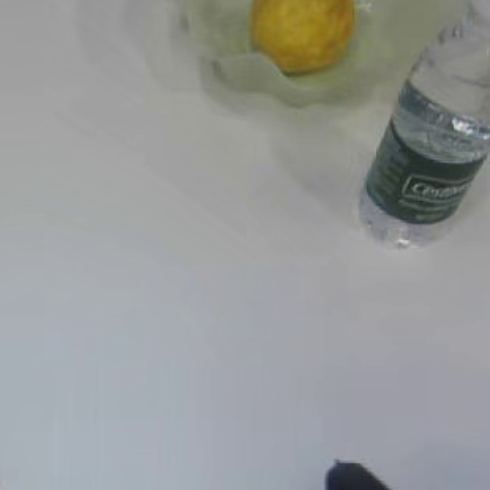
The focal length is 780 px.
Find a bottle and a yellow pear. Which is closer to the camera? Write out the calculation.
Bottle: pixel (463, 84), depth: about 36.9 cm
Yellow pear: pixel (301, 10), depth: about 48.3 cm
Compare the depths: 36.9 < 48.3
Closer: bottle
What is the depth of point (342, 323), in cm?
43.0
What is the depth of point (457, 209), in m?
0.439
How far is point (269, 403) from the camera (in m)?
0.404
